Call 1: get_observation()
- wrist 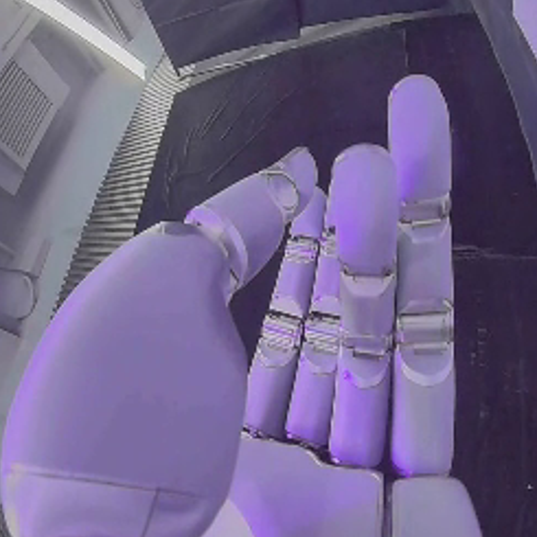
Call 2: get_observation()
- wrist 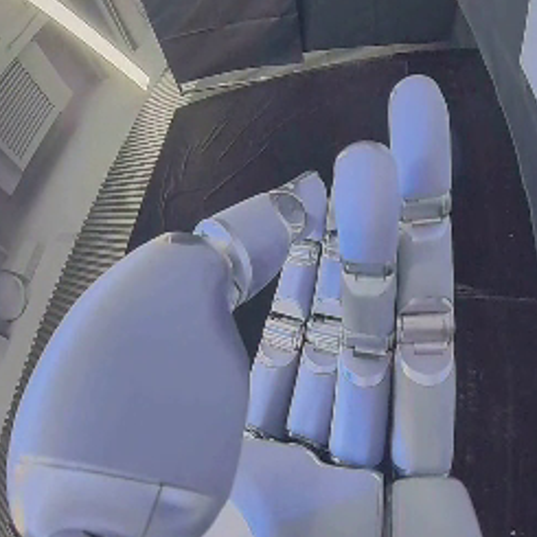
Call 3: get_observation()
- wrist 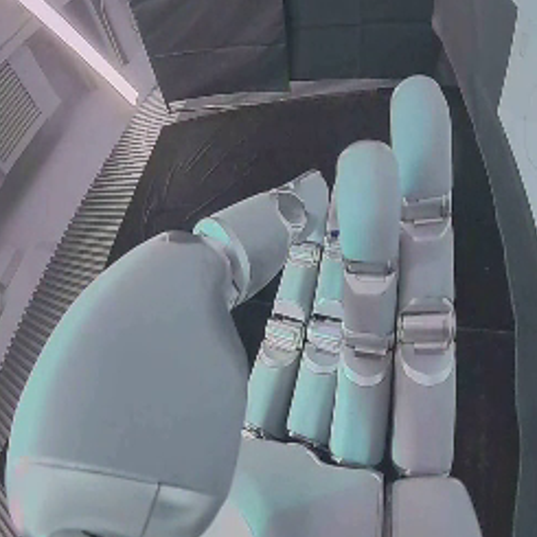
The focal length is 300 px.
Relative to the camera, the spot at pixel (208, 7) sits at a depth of 3.1 feet.
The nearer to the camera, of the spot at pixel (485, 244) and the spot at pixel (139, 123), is the spot at pixel (485, 244).
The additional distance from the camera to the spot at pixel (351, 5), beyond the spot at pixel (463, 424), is 1.0 feet.
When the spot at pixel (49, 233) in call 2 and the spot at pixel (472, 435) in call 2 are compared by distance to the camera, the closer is the spot at pixel (472, 435) in call 2.
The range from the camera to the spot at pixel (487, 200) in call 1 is 2.2 feet.
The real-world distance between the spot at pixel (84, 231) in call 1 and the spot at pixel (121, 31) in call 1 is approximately 5.3 feet.
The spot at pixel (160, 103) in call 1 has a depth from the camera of 4.4 feet.
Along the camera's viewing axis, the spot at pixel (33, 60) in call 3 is 4.3 feet out.
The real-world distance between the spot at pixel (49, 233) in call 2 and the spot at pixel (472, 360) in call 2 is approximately 5.9 feet.
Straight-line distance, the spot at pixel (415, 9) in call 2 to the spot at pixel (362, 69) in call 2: 0.9 feet.
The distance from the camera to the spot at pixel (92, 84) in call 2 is 5.8 feet.
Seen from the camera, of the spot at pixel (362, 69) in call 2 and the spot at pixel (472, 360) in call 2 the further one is the spot at pixel (362, 69) in call 2.
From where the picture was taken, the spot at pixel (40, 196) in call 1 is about 4.6 feet away.
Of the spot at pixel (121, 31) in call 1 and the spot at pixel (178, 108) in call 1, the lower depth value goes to the spot at pixel (178, 108) in call 1.
